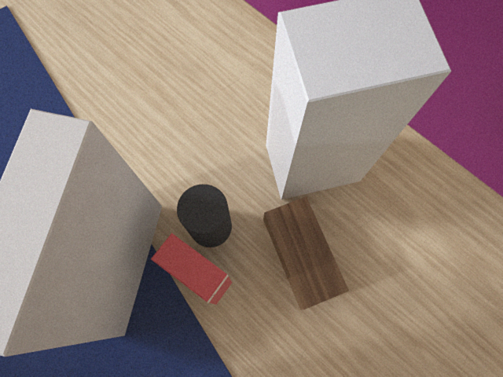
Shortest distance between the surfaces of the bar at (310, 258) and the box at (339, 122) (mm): 8 millimetres
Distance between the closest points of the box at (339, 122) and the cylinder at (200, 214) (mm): 43 millimetres
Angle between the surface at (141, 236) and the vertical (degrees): 0°
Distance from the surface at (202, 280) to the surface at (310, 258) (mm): 86 millimetres
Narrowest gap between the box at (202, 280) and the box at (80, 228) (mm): 20 millimetres
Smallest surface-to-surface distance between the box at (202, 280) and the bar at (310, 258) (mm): 40 millimetres
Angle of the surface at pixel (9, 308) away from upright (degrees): 90°
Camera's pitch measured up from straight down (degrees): 17°
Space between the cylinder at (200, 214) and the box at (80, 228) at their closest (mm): 24 millimetres
